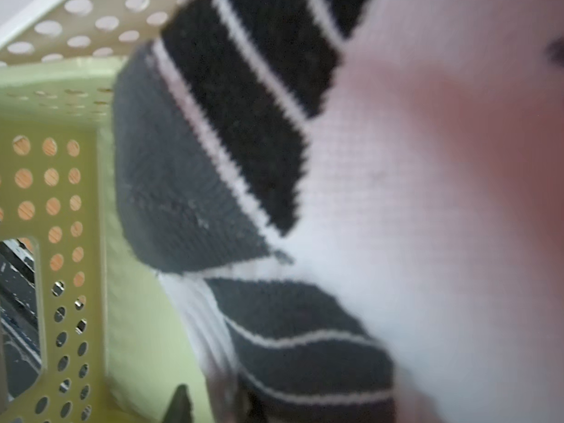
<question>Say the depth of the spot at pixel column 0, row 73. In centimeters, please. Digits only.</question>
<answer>9.2</answer>
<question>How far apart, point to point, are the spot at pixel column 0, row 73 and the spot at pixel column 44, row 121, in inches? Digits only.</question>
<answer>1.8</answer>
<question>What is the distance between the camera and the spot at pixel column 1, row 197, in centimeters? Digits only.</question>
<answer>11.6</answer>
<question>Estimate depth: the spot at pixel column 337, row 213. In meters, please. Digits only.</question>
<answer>0.057</answer>
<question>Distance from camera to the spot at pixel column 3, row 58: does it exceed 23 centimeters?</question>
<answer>no</answer>
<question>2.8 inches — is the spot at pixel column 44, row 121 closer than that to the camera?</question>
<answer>no</answer>
